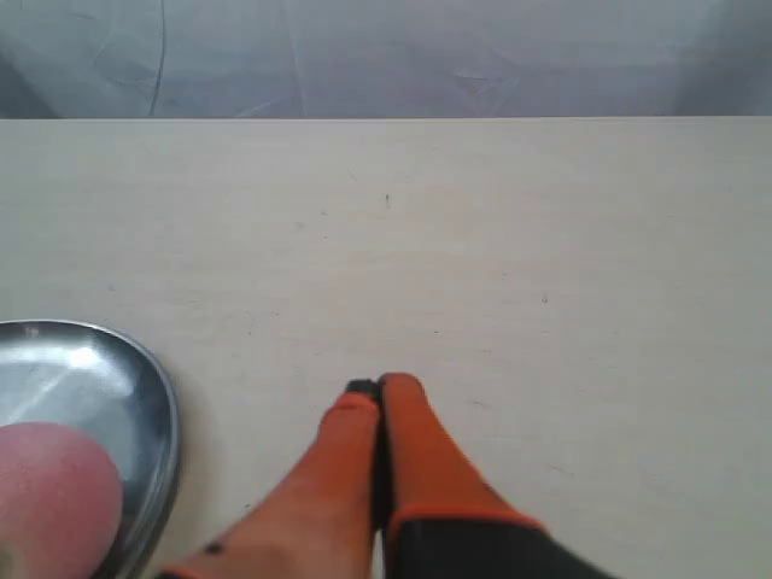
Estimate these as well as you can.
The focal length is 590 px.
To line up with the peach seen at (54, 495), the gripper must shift left.
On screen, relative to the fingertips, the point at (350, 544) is lower.
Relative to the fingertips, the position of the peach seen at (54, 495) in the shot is lower.
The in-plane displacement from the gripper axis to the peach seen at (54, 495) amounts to 13.5 cm to the left and 10.4 cm down.
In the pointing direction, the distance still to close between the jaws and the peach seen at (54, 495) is 9.9 cm.
